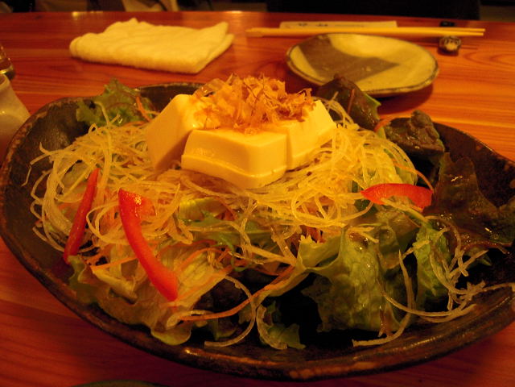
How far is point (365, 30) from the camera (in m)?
0.428
